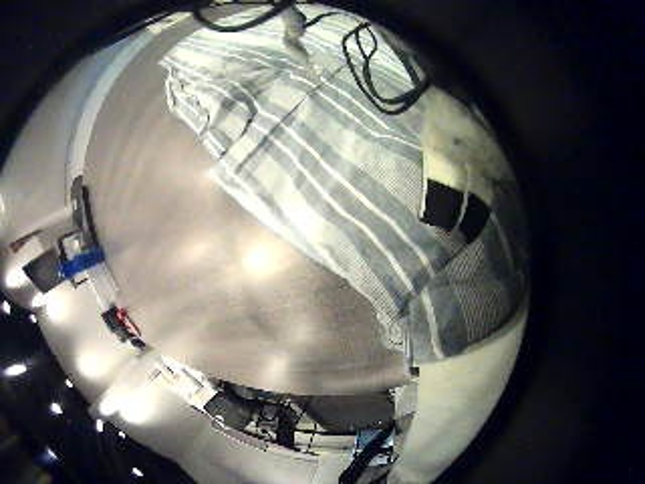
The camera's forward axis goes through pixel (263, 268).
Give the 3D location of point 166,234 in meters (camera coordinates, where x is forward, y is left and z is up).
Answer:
(0.208, 0.149, 0.052)

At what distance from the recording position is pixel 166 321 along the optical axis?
0.36 meters

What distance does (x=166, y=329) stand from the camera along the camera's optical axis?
0.39 m

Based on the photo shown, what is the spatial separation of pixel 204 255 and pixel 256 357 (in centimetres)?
19.7

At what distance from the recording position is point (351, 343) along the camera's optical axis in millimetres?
157

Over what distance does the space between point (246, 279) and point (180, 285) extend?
0.14m

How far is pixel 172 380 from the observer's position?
2112 mm

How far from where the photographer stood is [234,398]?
1.04 meters

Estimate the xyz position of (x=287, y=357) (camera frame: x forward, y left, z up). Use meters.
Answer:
(0.212, -0.039, -0.140)

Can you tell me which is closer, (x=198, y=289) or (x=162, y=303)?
(x=198, y=289)

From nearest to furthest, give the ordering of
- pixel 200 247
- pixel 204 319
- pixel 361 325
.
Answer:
1. pixel 361 325
2. pixel 200 247
3. pixel 204 319

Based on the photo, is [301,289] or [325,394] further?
[325,394]

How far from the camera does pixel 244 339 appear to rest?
0.23 metres

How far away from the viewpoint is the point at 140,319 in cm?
51.7

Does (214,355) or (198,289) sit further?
(214,355)

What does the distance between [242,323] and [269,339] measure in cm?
4.6

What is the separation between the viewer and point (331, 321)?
155mm

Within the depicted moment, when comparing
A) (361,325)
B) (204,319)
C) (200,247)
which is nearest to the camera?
(361,325)

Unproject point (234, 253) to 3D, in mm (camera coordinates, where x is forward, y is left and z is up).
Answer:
(169, 31, 18)

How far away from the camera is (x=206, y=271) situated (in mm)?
201

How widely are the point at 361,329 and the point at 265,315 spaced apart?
0.12 meters

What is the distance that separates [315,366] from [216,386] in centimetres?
129.0

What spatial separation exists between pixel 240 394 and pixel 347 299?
4.905 ft
